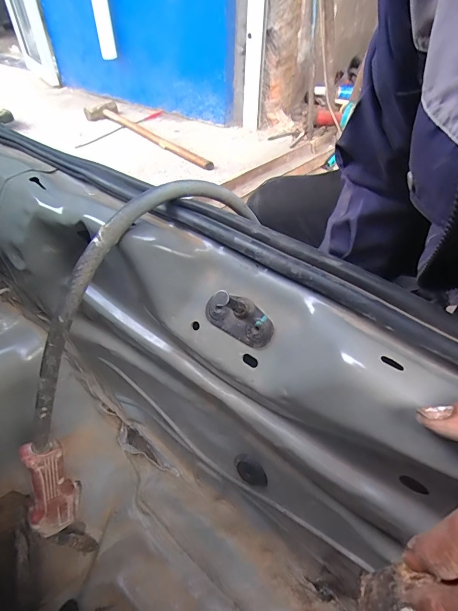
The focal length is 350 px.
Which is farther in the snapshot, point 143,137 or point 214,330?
point 143,137

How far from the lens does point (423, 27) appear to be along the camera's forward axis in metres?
0.23

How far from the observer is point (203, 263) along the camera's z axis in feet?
1.10

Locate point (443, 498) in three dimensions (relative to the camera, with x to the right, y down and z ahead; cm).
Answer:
(14.8, 13.3, 24.4)

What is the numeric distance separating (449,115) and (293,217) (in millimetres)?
341

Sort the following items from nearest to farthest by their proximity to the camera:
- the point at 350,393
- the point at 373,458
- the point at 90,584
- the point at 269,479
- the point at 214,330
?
the point at 350,393 → the point at 373,458 → the point at 214,330 → the point at 269,479 → the point at 90,584

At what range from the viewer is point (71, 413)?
2.014 ft

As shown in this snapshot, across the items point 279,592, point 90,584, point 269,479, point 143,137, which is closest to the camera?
point 269,479

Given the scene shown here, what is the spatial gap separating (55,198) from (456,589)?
429mm

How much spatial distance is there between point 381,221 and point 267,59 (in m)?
1.51

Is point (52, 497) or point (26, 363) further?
point (26, 363)

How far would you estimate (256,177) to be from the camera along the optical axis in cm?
136.8

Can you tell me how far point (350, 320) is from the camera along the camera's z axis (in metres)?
0.27

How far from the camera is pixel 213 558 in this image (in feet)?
1.62

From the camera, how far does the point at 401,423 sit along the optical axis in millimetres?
217

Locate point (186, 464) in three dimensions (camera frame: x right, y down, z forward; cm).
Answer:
(-6.2, 23.3, 51.7)

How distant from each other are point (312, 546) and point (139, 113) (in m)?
2.08

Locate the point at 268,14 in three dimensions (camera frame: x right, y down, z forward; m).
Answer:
(0.163, -1.196, 1.457)

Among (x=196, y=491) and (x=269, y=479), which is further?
(x=196, y=491)

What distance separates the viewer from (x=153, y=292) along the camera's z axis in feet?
1.12

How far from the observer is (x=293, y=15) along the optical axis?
1481 mm

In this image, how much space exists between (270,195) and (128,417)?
17.01 inches

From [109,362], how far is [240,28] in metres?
1.65
